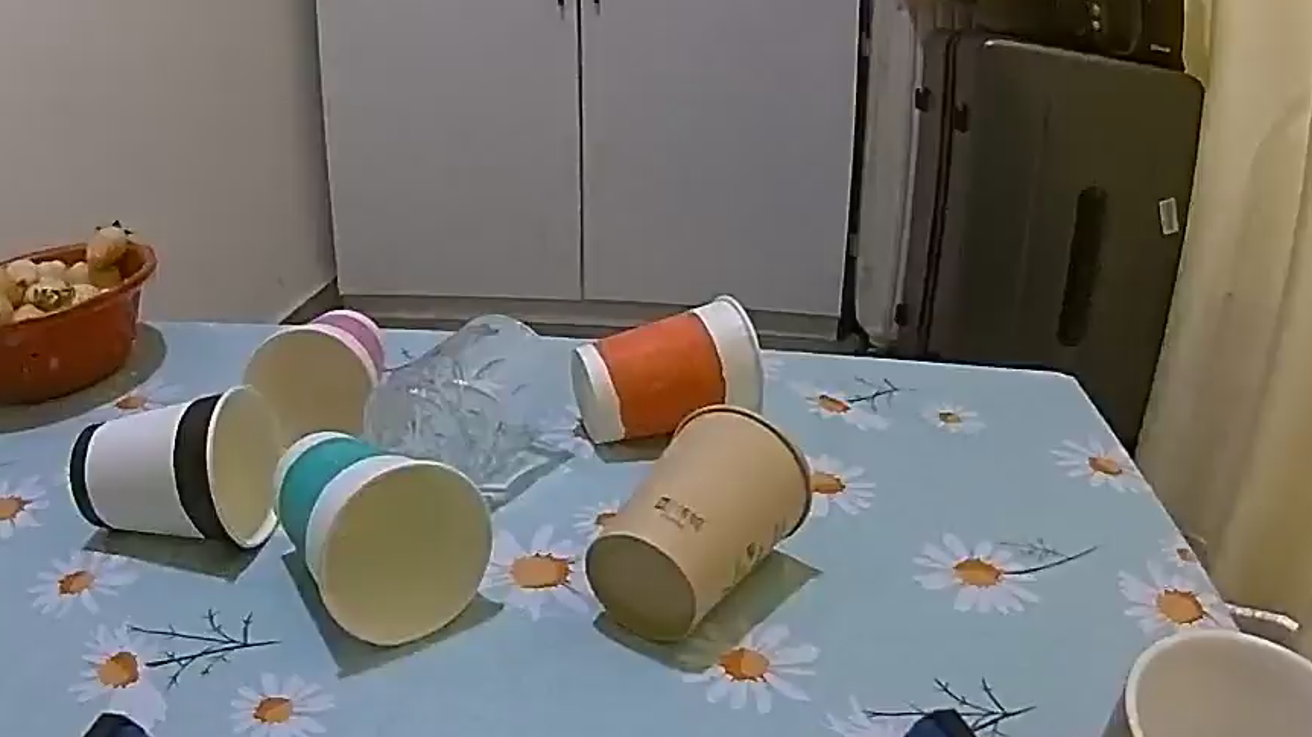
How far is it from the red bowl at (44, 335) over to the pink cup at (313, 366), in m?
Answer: 0.213 m
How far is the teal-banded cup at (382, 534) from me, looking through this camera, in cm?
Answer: 35.2 cm
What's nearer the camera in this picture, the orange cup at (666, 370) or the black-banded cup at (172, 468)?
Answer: The black-banded cup
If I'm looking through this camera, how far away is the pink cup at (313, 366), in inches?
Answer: 19.3 in
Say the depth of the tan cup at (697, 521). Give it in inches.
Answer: 13.8 in
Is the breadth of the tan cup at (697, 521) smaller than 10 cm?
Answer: Yes
